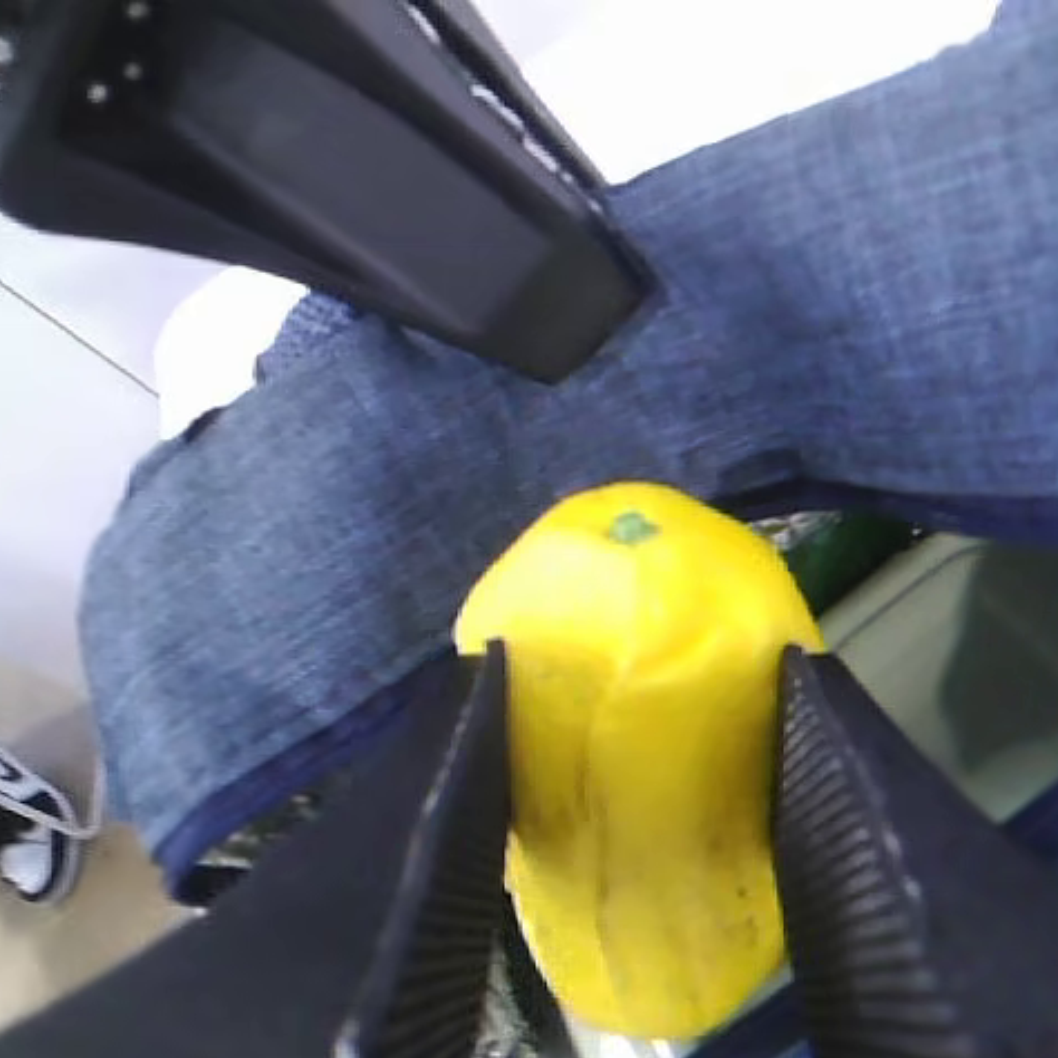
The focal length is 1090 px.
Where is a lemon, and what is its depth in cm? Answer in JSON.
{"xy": [635, 737], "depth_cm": 11.0}
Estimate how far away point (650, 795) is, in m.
0.112
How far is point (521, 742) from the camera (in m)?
0.116
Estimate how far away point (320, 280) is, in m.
0.129
